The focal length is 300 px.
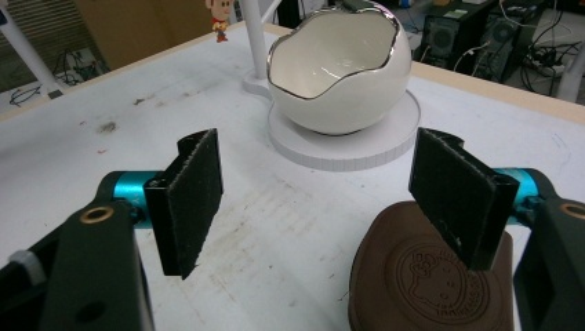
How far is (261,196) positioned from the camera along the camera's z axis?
0.884 ft

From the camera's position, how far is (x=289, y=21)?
1.445 metres

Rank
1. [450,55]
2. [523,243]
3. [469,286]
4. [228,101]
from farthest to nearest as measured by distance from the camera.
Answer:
1. [450,55]
2. [228,101]
3. [523,243]
4. [469,286]

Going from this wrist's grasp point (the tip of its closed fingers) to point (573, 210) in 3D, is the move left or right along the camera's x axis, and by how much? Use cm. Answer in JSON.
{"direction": "right", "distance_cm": 5.4}

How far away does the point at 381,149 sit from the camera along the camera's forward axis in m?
0.276

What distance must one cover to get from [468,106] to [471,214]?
0.986ft

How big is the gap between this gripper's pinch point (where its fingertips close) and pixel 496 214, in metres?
0.057

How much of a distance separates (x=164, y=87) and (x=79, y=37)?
7.509ft

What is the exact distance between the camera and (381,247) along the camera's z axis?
18.7 centimetres

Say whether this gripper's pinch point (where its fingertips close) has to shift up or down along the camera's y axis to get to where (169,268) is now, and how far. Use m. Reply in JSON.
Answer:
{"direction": "down", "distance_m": 0.020}

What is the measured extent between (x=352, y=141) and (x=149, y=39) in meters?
1.928

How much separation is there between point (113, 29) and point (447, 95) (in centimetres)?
190.7

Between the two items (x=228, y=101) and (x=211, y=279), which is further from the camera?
(x=228, y=101)

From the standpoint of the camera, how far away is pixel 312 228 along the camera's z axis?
23.7 cm

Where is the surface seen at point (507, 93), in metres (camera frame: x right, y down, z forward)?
(0.264, -0.088, 0.365)

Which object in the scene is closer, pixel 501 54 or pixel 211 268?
pixel 211 268

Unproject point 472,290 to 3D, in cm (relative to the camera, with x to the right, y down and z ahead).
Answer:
(9.8, 6.8, 16.1)

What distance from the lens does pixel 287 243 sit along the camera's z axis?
0.230 meters

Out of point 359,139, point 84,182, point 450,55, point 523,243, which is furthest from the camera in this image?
point 450,55

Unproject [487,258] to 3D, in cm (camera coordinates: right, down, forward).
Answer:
(5.0, 2.4, 7.6)

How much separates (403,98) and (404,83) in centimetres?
7.7

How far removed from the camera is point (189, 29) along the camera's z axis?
1926 millimetres

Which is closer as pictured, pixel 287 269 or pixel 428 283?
pixel 428 283

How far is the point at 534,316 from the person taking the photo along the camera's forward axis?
2.61 inches

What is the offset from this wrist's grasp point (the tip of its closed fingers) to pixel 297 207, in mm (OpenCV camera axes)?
(-5, 29, 142)

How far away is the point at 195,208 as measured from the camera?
0.278 feet

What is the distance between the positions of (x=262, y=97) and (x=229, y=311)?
0.909 ft
